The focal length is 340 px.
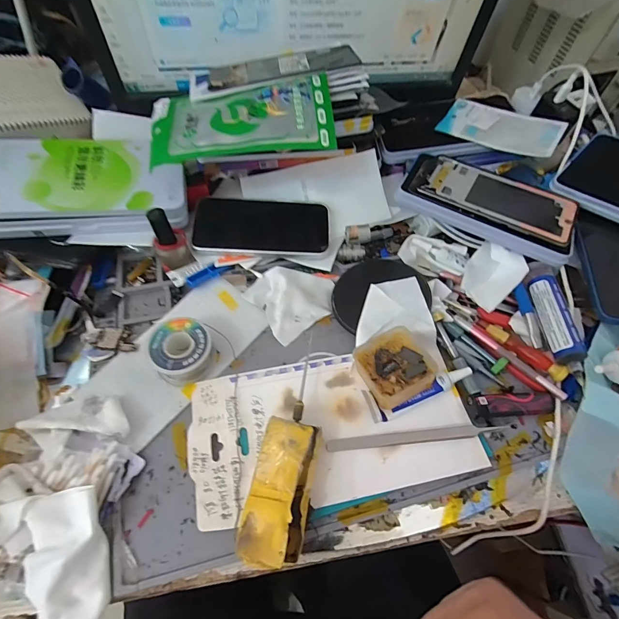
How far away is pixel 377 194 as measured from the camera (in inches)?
15.61

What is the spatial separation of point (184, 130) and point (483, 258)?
1.098 ft

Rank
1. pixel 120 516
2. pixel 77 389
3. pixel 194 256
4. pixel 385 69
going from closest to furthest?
pixel 120 516
pixel 77 389
pixel 194 256
pixel 385 69

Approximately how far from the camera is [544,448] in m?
0.29

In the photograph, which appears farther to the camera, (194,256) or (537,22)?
(537,22)

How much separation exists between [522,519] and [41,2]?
756mm

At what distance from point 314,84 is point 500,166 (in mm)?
277

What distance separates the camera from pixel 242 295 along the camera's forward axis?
1.163 feet

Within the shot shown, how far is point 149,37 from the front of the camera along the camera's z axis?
36.4 centimetres

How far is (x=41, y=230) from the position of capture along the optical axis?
1.095 ft

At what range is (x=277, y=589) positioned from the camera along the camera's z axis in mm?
446

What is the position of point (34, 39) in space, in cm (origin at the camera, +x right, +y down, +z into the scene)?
(-31.7, -31.1, 40.8)

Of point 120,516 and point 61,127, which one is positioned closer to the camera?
point 120,516

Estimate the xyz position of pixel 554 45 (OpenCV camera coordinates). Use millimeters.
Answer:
(349, -375, 498)

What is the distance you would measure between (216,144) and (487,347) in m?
0.32

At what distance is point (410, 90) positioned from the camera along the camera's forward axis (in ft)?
1.54

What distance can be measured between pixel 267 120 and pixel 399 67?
231mm

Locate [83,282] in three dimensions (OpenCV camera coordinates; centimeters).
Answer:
(-22.6, -2.6, 34.3)

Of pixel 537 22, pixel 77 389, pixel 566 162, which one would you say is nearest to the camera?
pixel 77 389

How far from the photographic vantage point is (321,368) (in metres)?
0.31

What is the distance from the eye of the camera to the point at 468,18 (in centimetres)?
40.8

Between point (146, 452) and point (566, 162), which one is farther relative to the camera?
point (566, 162)

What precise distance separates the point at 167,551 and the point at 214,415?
10.0 centimetres
